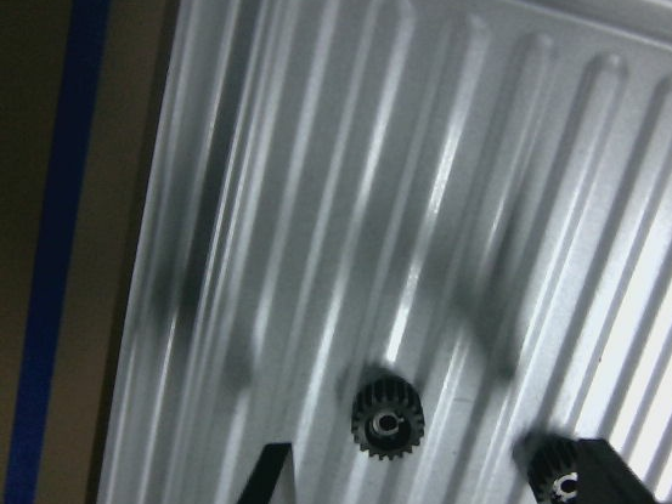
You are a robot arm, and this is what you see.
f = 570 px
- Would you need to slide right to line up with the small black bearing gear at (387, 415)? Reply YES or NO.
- NO
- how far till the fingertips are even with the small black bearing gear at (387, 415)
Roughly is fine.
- 1 cm
